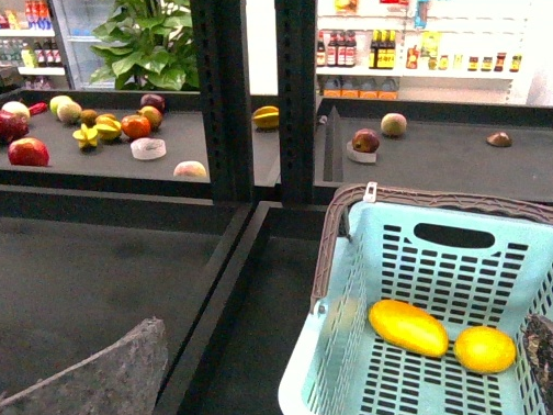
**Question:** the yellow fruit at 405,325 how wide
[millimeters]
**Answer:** 61

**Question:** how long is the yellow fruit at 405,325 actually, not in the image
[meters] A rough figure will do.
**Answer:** 0.11

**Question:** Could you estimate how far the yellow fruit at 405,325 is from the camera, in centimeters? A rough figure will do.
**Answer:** 62

